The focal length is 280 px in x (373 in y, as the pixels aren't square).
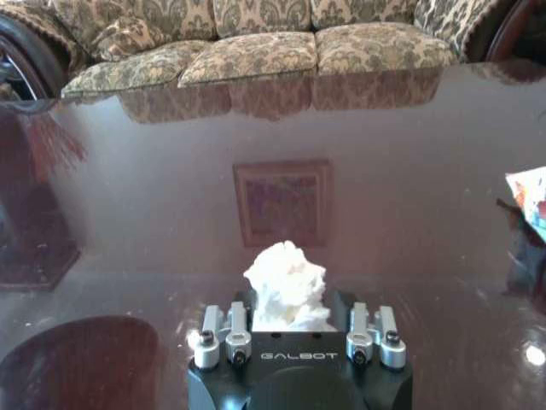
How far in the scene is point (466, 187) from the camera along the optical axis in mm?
368

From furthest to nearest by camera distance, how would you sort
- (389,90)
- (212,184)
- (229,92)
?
(229,92)
(389,90)
(212,184)

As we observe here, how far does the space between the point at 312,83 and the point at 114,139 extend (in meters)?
0.475

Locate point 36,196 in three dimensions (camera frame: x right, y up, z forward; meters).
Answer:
(-0.393, 0.015, 0.450)

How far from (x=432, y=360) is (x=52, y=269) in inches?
16.25

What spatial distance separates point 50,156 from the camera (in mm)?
552

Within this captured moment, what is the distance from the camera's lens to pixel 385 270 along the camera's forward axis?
289mm

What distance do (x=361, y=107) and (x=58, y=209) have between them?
0.555 meters

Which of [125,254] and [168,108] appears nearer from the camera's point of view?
[125,254]

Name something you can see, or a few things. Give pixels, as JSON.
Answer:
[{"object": "crumpled white tissue", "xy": [287, 285]}]

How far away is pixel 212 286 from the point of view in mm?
293

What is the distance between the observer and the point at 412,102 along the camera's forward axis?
0.573 m

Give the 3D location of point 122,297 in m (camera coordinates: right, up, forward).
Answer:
(-0.164, -0.071, 0.294)

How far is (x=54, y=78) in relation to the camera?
121.1 centimetres

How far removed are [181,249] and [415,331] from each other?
259 millimetres

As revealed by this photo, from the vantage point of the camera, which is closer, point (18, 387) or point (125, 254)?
point (18, 387)

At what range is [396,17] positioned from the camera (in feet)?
4.703

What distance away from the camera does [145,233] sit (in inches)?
14.23
